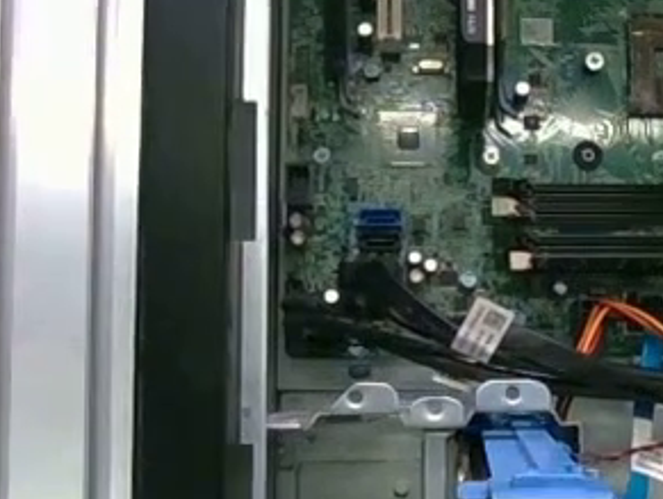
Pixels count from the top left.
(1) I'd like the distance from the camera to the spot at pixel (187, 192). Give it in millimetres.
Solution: 204 mm
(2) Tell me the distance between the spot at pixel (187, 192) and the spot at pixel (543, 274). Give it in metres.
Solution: 0.179 m
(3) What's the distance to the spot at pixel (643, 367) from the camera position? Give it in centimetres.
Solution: 28.8 cm
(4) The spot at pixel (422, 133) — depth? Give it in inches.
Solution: 14.2 in
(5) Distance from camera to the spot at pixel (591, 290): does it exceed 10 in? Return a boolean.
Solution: true
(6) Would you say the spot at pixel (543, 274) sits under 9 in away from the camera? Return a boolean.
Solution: false
